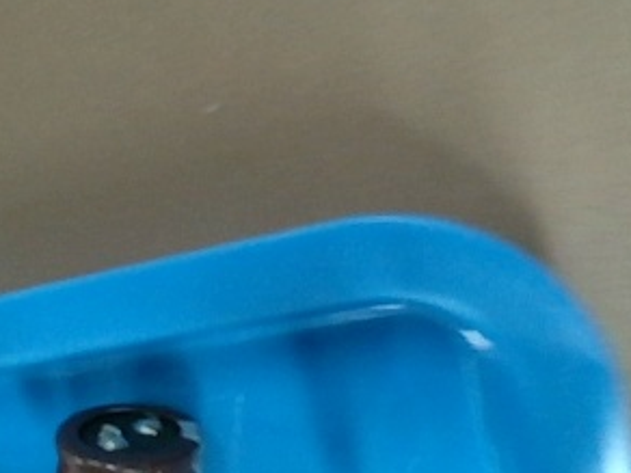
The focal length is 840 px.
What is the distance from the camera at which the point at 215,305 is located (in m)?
0.138

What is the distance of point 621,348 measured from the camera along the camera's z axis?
0.535ft

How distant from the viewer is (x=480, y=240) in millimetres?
130

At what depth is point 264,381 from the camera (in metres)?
0.173

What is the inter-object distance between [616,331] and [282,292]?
0.223 ft

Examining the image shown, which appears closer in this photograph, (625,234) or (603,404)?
(603,404)

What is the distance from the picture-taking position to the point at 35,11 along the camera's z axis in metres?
0.171

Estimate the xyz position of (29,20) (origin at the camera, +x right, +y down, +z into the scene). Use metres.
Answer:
(-0.060, -0.045, 0.171)

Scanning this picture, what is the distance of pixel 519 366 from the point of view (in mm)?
136

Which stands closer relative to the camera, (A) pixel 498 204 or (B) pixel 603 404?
(B) pixel 603 404

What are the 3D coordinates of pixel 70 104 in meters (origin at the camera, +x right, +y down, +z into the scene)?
(-0.052, -0.028, 0.173)

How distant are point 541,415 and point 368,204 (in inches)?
2.04

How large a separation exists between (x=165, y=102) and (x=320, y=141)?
3.3 centimetres

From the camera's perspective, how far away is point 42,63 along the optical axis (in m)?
0.173

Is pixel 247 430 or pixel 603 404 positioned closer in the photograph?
pixel 603 404

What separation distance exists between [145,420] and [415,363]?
0.055 meters

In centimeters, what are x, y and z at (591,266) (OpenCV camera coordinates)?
(5.1, 0.6, 16.1)

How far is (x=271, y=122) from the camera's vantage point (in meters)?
0.166

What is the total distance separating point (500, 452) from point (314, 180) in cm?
6.5

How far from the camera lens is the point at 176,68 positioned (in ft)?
0.550

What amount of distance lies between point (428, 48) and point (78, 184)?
77 millimetres
